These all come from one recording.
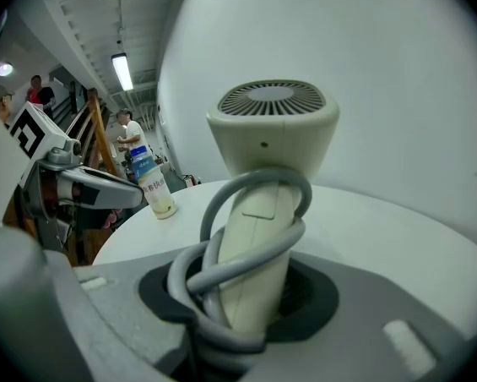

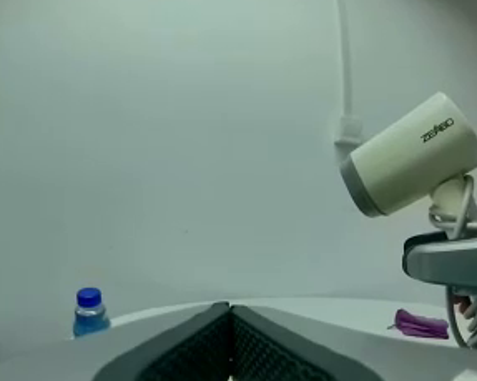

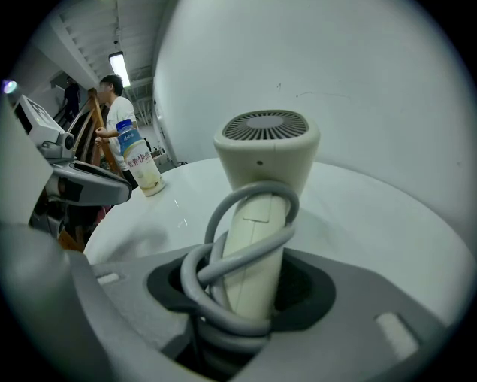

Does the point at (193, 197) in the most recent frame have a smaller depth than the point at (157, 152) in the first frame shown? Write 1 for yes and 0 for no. 1
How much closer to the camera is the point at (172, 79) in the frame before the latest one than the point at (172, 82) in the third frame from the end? 33.8 cm
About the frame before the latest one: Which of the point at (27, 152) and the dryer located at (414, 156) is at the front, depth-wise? the dryer located at (414, 156)
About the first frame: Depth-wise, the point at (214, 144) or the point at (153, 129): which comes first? the point at (214, 144)
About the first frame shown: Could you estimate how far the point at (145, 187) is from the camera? 27.0 cm
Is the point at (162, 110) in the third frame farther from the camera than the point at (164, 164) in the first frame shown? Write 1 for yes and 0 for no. 0
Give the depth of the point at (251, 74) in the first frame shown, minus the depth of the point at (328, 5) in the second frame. -46.7 cm
